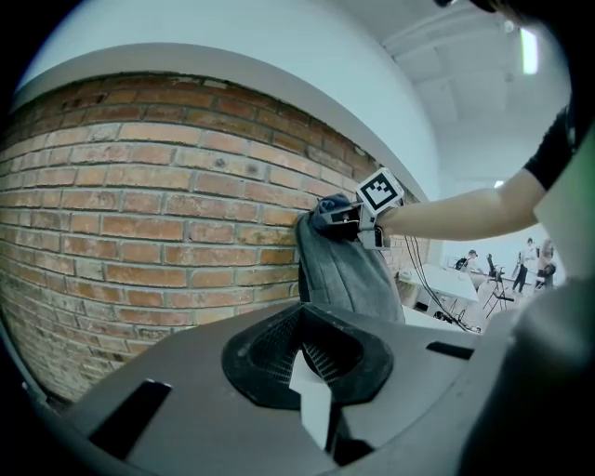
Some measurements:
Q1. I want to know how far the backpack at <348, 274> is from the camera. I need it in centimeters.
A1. It's 28.2 cm away.

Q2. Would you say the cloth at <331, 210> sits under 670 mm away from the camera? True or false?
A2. True

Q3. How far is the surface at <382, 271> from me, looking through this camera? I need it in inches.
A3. Close to 12.9 in.

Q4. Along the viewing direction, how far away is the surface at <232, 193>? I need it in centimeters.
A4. Around 32.6 cm.

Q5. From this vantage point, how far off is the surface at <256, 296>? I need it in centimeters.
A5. Depth: 38.7 cm.

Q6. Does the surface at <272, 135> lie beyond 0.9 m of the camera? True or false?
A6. False

